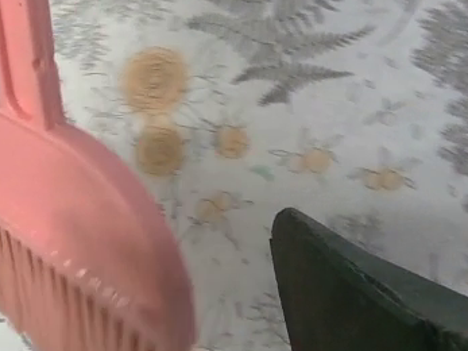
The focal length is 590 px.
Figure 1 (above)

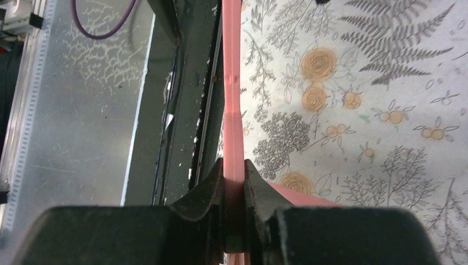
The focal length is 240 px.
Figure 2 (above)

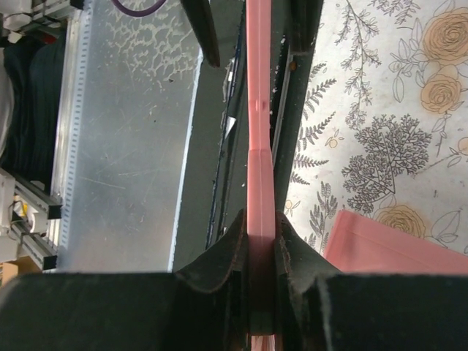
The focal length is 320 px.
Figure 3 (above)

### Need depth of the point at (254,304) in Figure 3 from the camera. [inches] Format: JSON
{"estimate_in": 4.1}

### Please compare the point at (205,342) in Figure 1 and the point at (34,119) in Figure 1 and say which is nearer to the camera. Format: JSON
{"estimate": "point at (34,119) in Figure 1"}

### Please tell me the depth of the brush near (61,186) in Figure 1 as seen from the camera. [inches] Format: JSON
{"estimate_in": 6.2}

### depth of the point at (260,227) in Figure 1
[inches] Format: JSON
{"estimate_in": 12.1}

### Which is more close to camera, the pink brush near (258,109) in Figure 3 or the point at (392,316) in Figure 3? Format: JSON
{"estimate": "point at (392,316) in Figure 3"}

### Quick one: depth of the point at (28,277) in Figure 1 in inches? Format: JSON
{"estimate_in": 7.4}

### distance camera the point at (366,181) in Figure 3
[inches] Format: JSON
{"estimate_in": 9.9}

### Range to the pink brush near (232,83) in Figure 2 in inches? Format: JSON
{"estimate_in": 4.7}

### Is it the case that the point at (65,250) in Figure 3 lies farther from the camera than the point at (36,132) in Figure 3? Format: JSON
{"estimate": false}

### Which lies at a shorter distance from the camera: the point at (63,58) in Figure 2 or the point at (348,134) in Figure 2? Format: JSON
{"estimate": "point at (348,134) in Figure 2"}

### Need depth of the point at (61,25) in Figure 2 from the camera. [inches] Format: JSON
{"estimate_in": 21.0}

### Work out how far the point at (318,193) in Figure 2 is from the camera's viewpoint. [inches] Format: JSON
{"estimate_in": 10.2}

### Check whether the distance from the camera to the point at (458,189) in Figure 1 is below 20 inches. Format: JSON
{"estimate": true}

